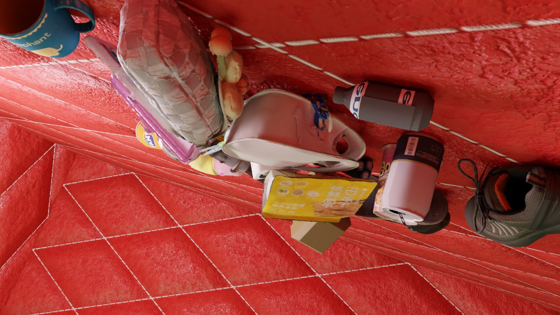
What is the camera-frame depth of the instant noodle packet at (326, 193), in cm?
70.8
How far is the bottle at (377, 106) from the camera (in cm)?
45.8
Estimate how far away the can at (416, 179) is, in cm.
56.3
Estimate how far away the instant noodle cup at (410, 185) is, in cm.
64.3
